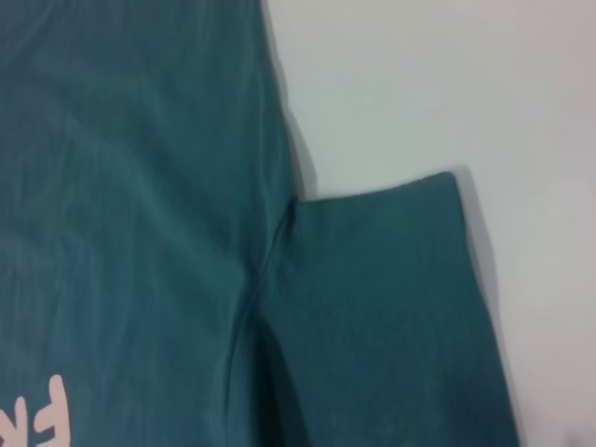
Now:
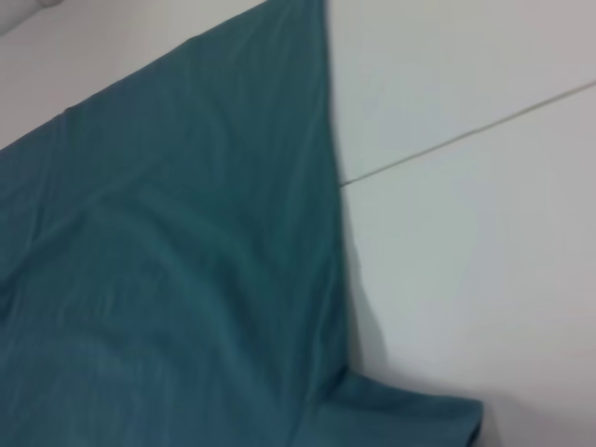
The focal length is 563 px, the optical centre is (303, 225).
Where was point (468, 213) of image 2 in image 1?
out of view
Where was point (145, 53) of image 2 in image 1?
out of view
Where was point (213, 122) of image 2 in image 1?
out of view
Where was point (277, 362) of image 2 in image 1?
[211, 212]
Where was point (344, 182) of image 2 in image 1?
out of view
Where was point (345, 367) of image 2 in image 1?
[293, 199]
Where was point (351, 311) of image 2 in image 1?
[292, 134]
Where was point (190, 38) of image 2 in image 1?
out of view
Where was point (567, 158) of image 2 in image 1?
out of view
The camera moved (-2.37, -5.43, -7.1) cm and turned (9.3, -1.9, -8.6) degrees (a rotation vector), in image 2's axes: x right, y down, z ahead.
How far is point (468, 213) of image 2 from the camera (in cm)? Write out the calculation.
In image 1: out of view, so can't triangulate
Estimated depth ≈ 35.3 cm
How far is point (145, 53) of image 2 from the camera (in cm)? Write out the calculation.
In image 1: out of view, so can't triangulate
Estimated depth ≈ 68.1 cm
